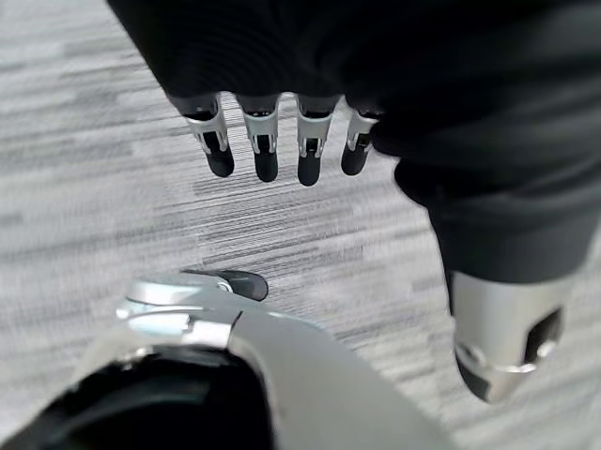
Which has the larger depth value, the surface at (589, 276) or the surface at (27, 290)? The surface at (589, 276) is farther.
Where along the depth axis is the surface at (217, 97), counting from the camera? Around 11.5 centimetres.
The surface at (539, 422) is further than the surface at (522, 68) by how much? Roughly 67.4 centimetres farther from the camera.
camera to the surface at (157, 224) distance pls Depth: 57.7 centimetres.
